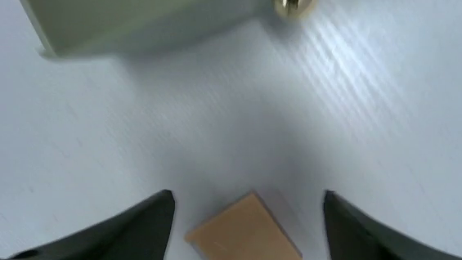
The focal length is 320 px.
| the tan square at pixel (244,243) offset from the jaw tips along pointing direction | 0.025 m |
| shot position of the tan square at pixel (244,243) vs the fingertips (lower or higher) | lower |
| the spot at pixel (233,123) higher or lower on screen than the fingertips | higher |
